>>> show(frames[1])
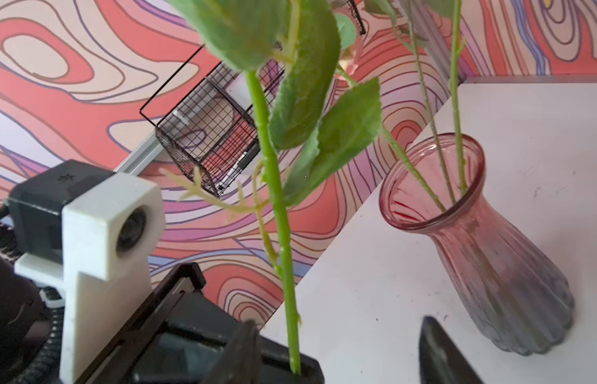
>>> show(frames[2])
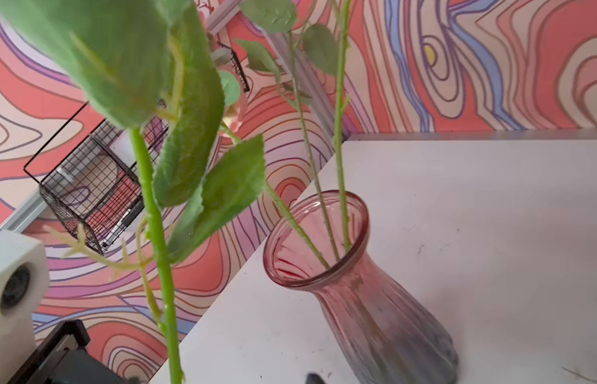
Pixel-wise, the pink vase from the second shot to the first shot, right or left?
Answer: right
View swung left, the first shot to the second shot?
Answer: no
